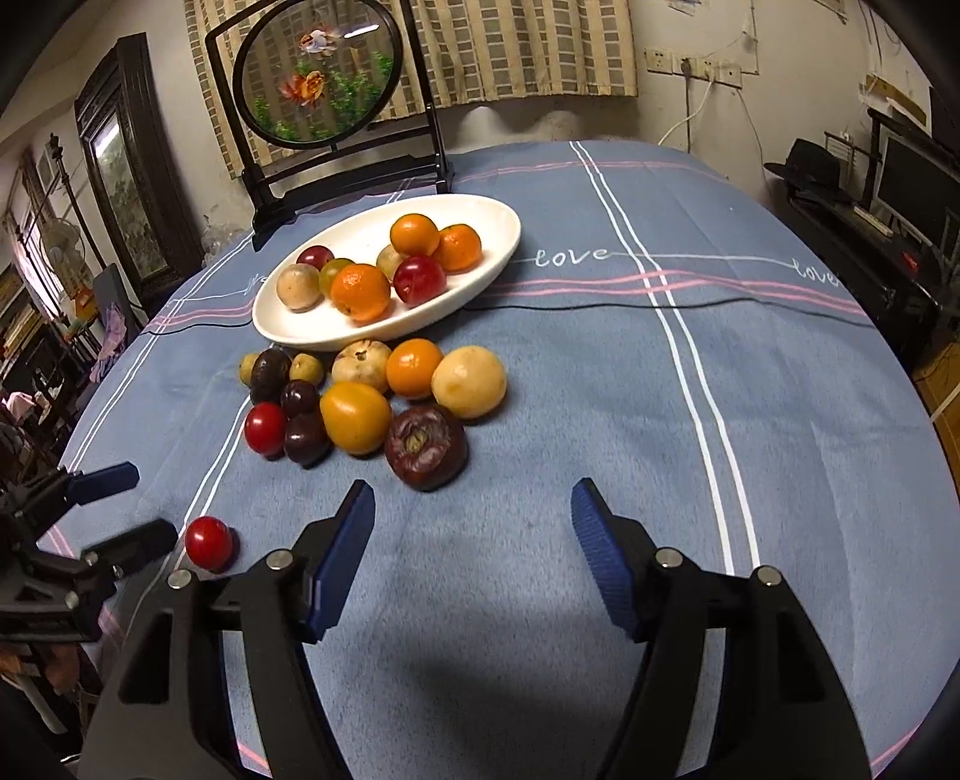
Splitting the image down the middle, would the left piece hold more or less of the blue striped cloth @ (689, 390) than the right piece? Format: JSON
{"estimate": "less"}
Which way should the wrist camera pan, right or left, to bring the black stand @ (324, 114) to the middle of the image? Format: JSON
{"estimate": "left"}
